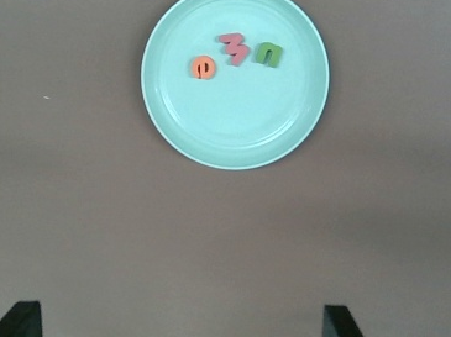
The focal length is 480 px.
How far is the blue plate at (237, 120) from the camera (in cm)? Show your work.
True size ≈ 19.6 cm
Edge pixels: (141, 75), (328, 75)
Apparent size = 328 - 141 = 187 px
Depth = focal length · true size / apparent size = 480 · 19.6 / 187 = 50.3 cm
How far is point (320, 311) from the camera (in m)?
0.601
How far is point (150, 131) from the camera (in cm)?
55.2
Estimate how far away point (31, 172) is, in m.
0.575
